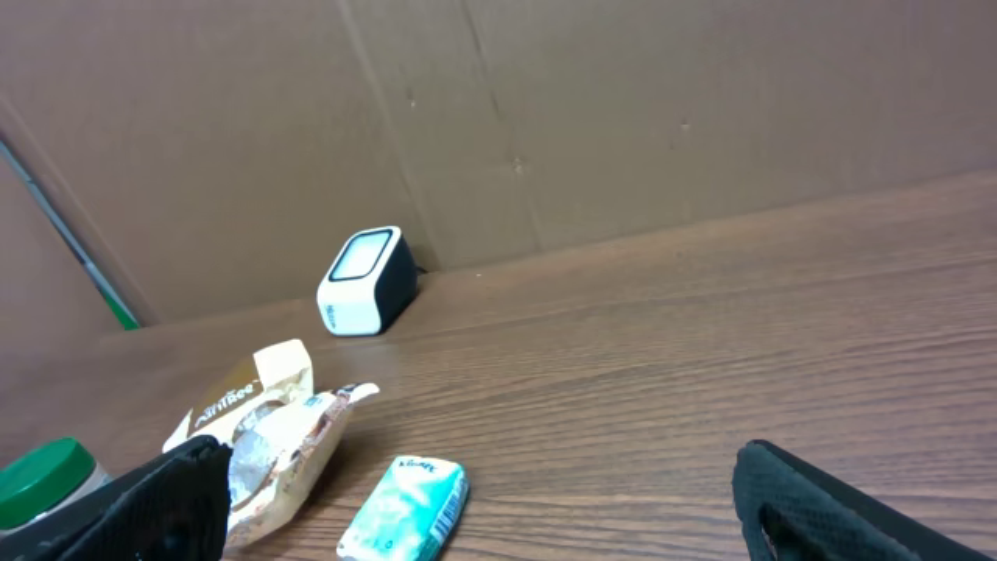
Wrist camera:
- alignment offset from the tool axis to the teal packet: 2 inches left, then 7 inches down
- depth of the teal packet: 11 inches
